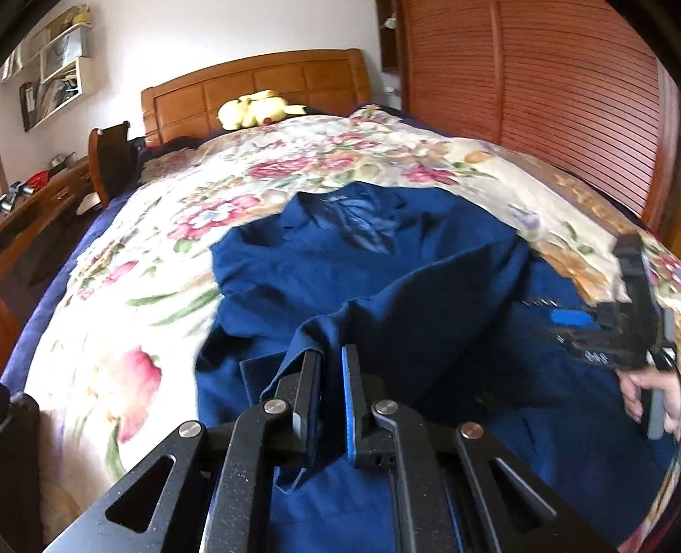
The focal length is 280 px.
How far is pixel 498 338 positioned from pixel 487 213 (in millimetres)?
239

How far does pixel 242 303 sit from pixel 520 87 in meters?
1.06

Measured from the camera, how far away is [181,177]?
31.83 inches

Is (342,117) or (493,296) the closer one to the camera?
(493,296)

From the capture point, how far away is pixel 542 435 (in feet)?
0.47

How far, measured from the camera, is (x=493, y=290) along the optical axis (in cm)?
25.9

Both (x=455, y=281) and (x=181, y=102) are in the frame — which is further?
(x=181, y=102)

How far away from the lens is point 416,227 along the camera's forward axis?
1.265ft

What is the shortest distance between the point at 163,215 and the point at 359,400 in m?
0.68

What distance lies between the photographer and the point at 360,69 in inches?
53.50

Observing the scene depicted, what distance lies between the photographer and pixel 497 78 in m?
0.71

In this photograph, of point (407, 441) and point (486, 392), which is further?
point (486, 392)

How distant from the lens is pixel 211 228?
47.4 cm

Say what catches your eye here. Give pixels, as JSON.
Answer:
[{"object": "sleeve cuff", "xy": [311, 338]}]

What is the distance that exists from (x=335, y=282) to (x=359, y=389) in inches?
8.46

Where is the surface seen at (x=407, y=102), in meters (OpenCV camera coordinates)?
(0.389, -0.993, 1.315)

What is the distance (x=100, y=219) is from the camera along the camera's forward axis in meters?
0.61

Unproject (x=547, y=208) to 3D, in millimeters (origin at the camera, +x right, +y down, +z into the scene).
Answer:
(426, -144, 439)
